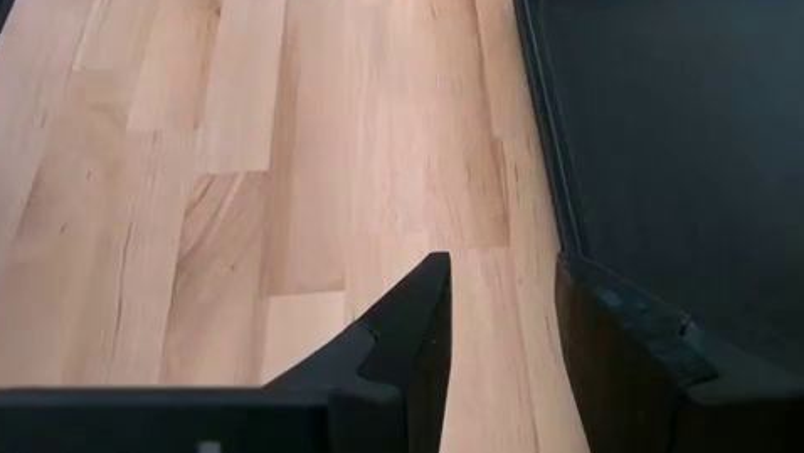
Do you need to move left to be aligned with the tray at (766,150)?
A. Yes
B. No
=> B
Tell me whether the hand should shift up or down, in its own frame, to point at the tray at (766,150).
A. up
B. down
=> B
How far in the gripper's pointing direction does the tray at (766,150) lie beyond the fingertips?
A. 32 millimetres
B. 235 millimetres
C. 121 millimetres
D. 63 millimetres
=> B
